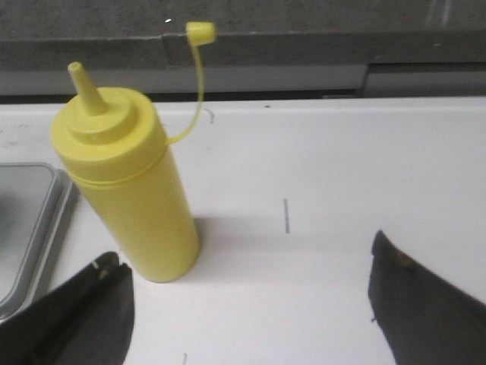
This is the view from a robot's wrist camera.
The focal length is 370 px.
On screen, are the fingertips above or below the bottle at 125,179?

The fingertips appear below the bottle at 125,179 in the image.

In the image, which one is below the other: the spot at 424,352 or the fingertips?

In the image, the spot at 424,352 is below the fingertips.

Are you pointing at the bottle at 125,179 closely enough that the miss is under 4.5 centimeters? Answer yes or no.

no

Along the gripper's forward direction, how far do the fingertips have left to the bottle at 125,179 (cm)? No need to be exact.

Close to 10 centimeters.

